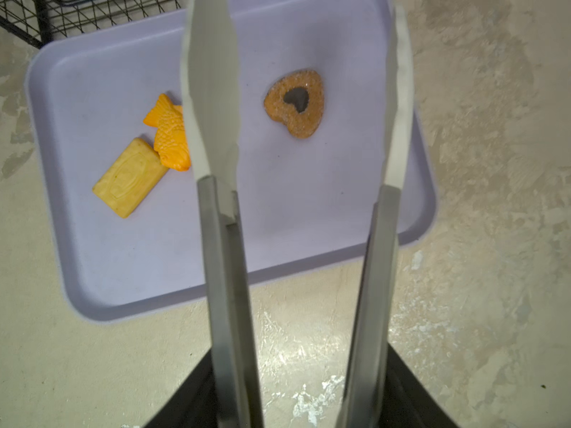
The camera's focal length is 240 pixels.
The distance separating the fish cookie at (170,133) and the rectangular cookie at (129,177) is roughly 0.050 metres.
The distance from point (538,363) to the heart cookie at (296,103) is 0.290 metres.
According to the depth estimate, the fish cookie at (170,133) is 0.205 metres from the camera.
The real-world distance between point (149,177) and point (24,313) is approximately 0.156 metres.
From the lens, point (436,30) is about 0.206 metres away.
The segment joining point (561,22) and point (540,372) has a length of 0.289 metres.
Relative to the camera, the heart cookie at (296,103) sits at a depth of 0.202 metres.
